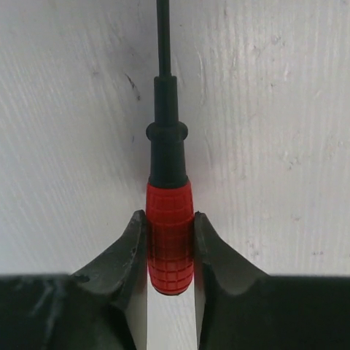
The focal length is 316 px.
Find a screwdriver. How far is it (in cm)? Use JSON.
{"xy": [169, 233], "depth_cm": 13.1}
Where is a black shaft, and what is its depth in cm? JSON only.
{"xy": [162, 44], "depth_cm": 11.9}
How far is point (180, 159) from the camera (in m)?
0.126
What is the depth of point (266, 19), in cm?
12.4
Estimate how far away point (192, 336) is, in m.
0.221
